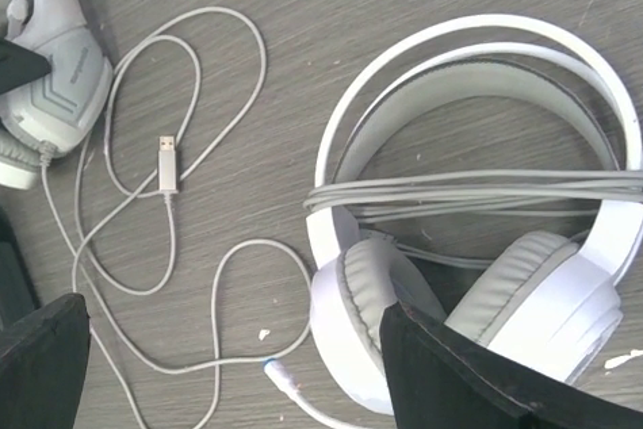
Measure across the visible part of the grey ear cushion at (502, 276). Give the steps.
Actual size: about 2.0 cm
Edges: (490, 265), (524, 296)
Size in the image = sqrt((524 - 490)^2 + (296 - 265)^2) = 46 px
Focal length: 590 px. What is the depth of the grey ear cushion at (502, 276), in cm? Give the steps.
Depth = focal length * actual size / size in the image = 590 * 2.0 / 46 = 25.7 cm
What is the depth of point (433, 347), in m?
0.109
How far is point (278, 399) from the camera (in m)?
0.437
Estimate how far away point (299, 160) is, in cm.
42.8
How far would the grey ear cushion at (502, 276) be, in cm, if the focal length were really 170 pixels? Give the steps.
Depth = focal length * actual size / size in the image = 170 * 2.0 / 46 = 7.4 cm
